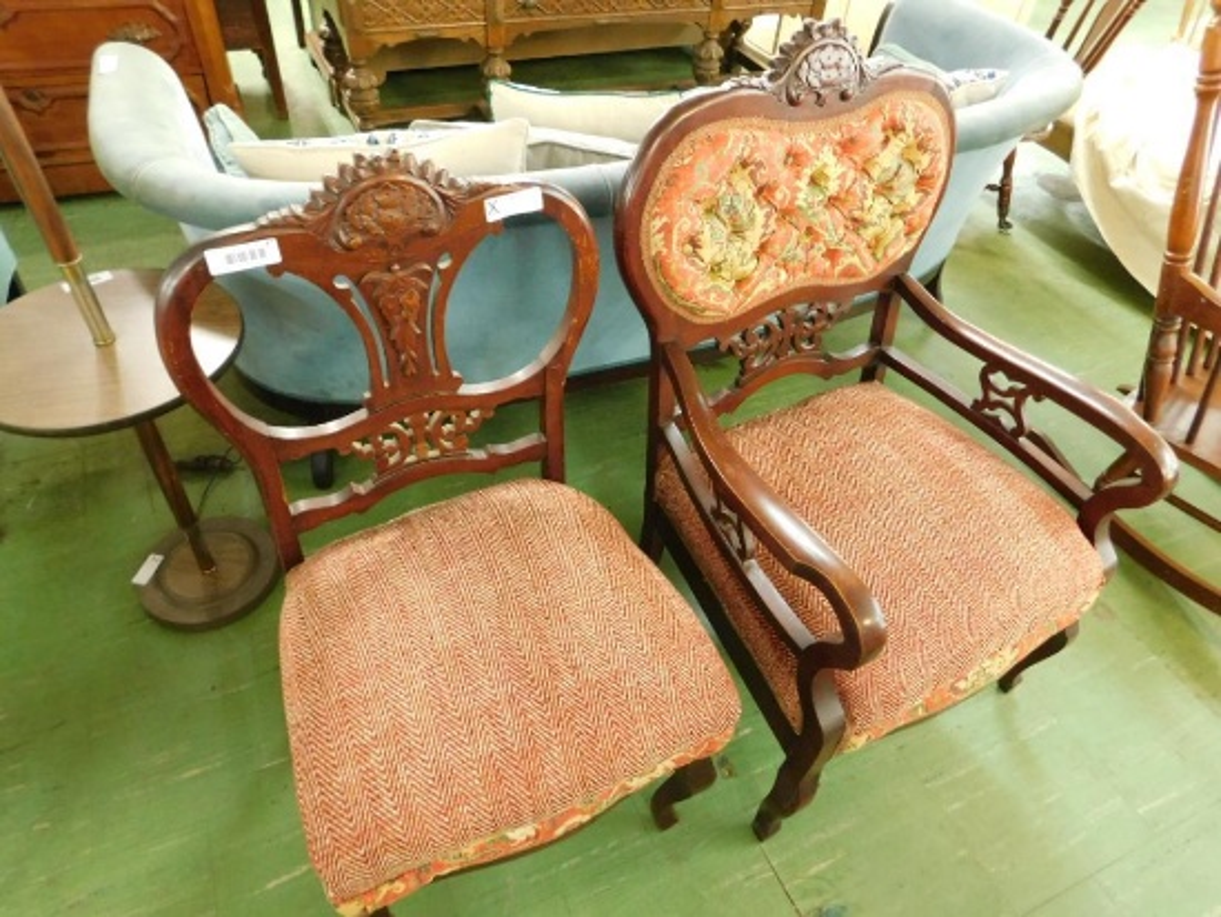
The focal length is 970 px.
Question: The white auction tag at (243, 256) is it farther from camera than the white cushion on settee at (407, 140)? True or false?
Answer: false

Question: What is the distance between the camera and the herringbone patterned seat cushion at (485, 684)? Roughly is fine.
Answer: 102 centimeters

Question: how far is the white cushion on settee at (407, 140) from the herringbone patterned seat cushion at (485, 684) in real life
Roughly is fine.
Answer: 84 centimeters

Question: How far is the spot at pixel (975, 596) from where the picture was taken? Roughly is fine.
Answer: 114 centimeters

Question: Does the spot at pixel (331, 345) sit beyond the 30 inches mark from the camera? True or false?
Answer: true

